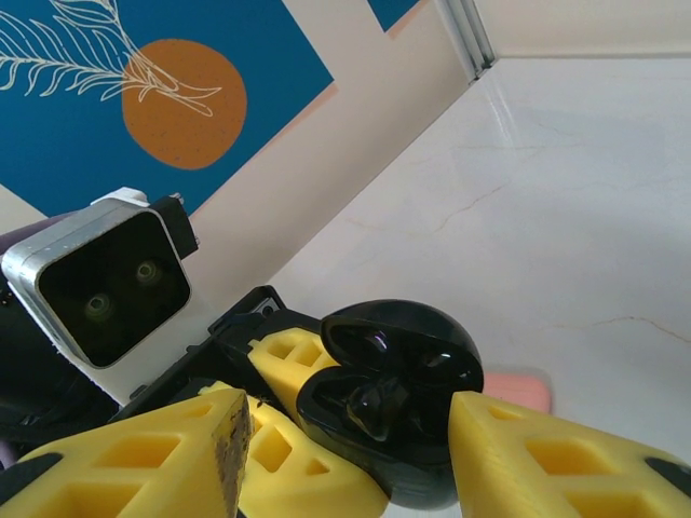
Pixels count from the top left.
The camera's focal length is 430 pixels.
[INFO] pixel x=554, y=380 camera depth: 32 centimeters.
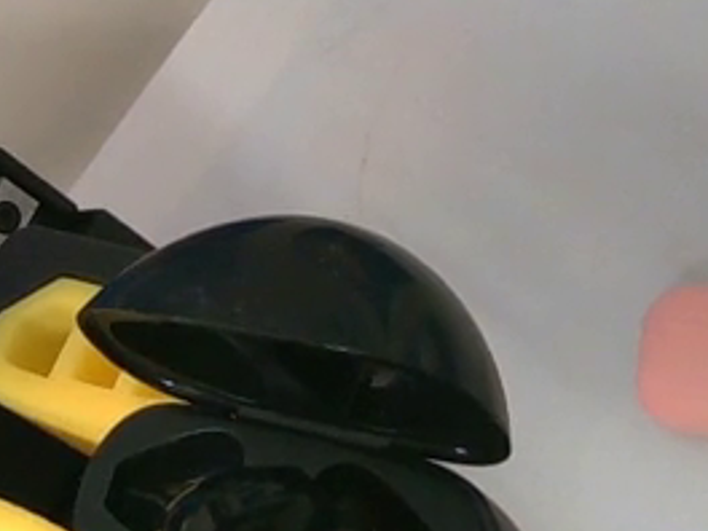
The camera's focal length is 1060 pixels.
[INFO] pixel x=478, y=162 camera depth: 43 centimeters.
